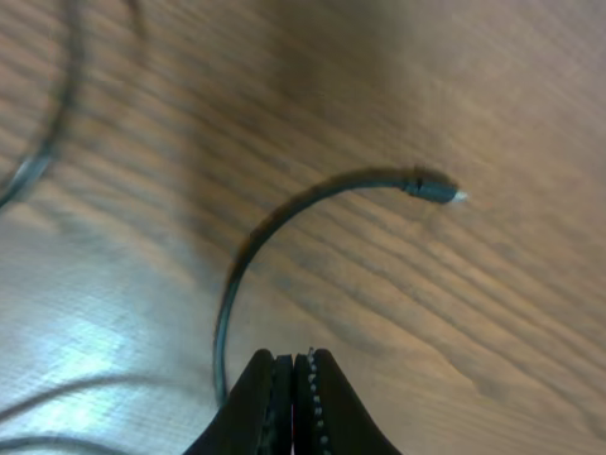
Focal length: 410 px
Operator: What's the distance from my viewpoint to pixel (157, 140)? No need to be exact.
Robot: 17 cm
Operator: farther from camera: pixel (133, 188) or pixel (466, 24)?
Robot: Pixel (466, 24)
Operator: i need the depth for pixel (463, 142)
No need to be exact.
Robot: 21 cm
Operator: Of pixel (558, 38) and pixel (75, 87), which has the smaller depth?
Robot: Pixel (75, 87)
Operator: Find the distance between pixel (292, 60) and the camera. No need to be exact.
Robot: 19 cm
